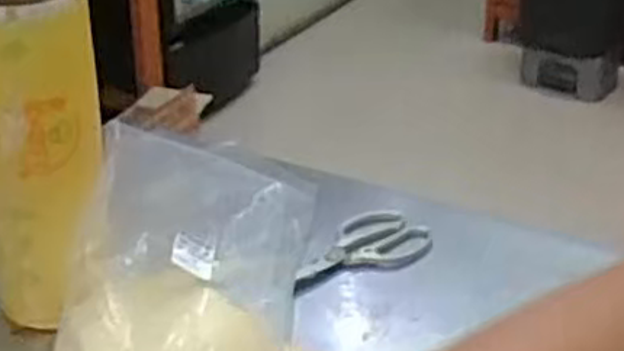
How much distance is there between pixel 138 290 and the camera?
3.003 ft

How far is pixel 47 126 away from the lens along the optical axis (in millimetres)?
866

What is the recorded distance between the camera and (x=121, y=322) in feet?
2.879

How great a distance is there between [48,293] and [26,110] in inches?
7.63

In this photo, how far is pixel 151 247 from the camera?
37.00 inches

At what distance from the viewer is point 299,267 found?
3.372ft

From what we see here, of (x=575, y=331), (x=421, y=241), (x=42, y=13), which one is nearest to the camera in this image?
(x=575, y=331)

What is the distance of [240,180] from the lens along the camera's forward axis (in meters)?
1.044

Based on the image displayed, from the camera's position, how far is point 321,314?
38.17 inches

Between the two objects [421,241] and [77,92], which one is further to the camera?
[421,241]

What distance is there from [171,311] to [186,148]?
0.168 metres

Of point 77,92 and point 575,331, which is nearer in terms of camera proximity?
point 575,331

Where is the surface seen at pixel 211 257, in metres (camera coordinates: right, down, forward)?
(-0.094, 0.078, 0.980)

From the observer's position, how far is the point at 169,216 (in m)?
0.966

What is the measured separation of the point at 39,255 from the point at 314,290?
0.254 m

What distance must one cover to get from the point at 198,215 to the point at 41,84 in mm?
203

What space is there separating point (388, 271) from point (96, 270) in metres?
0.298

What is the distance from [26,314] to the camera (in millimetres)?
967

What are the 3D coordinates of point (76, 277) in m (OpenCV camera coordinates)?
(-0.197, 0.086, 0.884)

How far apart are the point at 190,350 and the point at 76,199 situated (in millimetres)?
164

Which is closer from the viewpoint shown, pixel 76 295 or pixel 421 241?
pixel 76 295

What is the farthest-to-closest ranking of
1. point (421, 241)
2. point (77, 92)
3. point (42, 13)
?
point (421, 241) → point (77, 92) → point (42, 13)

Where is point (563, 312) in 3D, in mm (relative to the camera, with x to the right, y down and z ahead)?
(105, 57, 412)
